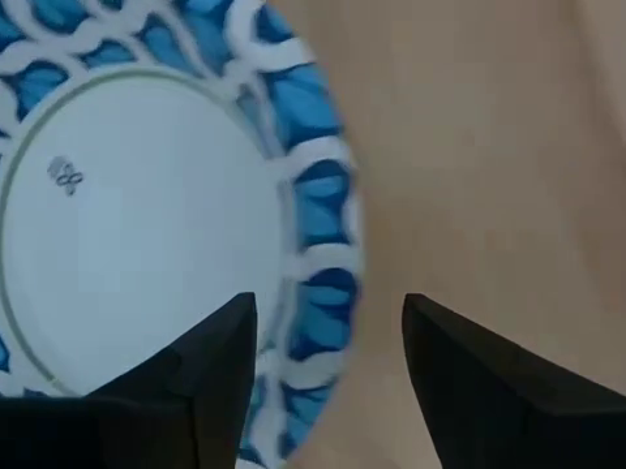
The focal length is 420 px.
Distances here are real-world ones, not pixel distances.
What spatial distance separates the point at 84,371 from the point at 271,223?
3.75 inches

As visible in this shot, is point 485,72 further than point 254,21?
Yes

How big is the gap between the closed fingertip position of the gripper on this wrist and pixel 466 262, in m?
0.05

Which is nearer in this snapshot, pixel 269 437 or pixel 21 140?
pixel 269 437

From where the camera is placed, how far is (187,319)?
0.489 feet

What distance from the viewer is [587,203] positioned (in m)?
0.13

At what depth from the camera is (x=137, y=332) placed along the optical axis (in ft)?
0.51

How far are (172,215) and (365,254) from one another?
0.07 m

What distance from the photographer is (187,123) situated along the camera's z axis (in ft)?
0.50

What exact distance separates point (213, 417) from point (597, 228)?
0.12 metres

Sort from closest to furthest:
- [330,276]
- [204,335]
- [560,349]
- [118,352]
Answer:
[204,335], [330,276], [560,349], [118,352]

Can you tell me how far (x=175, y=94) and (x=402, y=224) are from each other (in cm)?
9.4

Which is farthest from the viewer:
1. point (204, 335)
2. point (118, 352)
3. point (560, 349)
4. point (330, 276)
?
point (118, 352)

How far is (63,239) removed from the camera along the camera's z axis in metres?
0.16

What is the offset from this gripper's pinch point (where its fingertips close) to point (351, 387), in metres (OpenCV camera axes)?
(0.009, 0.034, 0.037)

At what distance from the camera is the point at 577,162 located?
0.428ft

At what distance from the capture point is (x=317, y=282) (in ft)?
0.34

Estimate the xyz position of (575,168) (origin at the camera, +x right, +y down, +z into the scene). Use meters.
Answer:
(0.079, -0.020, 0.131)

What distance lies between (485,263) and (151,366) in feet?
0.35

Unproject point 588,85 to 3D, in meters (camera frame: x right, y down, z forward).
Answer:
(0.082, -0.044, 0.129)

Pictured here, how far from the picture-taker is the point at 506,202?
0.442 feet

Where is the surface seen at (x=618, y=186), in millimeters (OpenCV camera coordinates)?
(90, -14, 128)

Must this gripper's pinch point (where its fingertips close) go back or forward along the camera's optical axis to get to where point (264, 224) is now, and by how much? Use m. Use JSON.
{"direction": "forward", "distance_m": 0.032}

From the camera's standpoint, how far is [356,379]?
0.15 metres

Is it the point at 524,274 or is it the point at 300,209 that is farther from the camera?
the point at 524,274

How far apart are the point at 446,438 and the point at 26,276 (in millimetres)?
167

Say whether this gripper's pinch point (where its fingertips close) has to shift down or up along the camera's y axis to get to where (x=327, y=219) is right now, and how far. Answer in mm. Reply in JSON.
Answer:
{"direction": "up", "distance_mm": 23}
